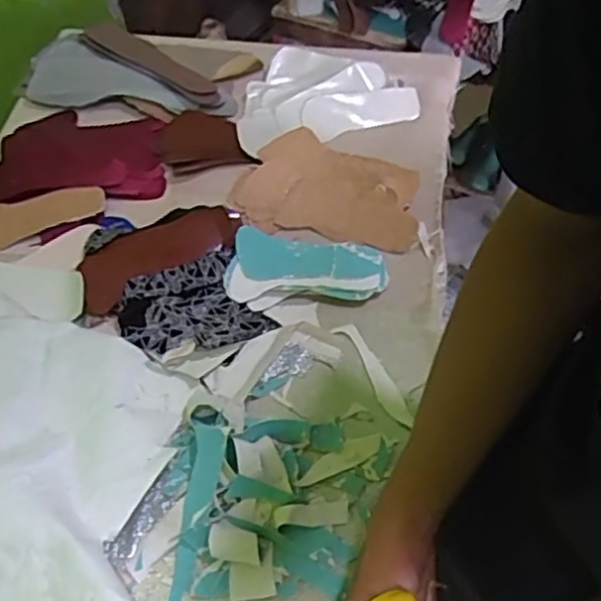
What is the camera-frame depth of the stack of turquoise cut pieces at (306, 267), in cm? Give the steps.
Opposite edges: (229, 262), (384, 289)
Physical span parallel to the image plane ≈ 17.8 cm
Span in pixels = √((384 - 229)² + (289 - 262)²) = 157 px
Focal length ≈ 680 px
Depth = focal length × physical span / span in pixels = 680 × 17.8 / 157 = 77.1 cm
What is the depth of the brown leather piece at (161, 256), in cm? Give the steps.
Opposite edges: (82, 311), (239, 221)
Physical span parallel to the image plane ≈ 20.6 cm
Span in pixels = √((239 - 82)² + (311 - 221)²) = 181 px
Depth = focal length × physical span / span in pixels = 680 × 20.6 / 181 = 77.4 cm
